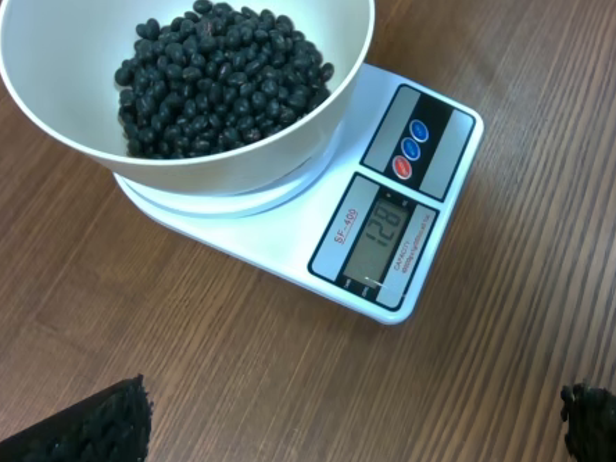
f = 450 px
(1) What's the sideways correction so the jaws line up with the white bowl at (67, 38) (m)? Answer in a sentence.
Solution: The lateral shift required before the jaws line up with the white bowl at (67, 38) is 0.156 m to the left.
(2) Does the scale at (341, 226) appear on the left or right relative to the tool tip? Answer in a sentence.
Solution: To bring the tool in line with the scale at (341, 226), nudge it left.
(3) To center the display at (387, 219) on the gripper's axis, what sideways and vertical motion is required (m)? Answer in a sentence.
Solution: It's 0.011 m to the right and 0.029 m down in the gripper's frame.
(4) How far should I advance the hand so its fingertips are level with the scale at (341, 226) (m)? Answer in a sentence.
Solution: For the fingertips to be even with the scale at (341, 226), the arm must advance 0.166 m.
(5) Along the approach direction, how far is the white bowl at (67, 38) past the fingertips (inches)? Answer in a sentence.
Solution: The approach depth from the fingertips to the white bowl at (67, 38) is about 7.2 in.
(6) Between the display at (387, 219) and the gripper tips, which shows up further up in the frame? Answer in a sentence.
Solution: The display at (387, 219) is further up in the frame.
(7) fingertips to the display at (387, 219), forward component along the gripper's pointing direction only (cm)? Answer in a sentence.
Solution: The display at (387, 219) lies ahead of the gripper tips, along the gripper axis, by 17.3 cm.
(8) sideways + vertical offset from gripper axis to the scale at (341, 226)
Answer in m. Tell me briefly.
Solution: Go 0.015 m to the left and 0.030 m down.
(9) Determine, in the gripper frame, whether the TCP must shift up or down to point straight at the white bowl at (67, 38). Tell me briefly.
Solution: Shift up.
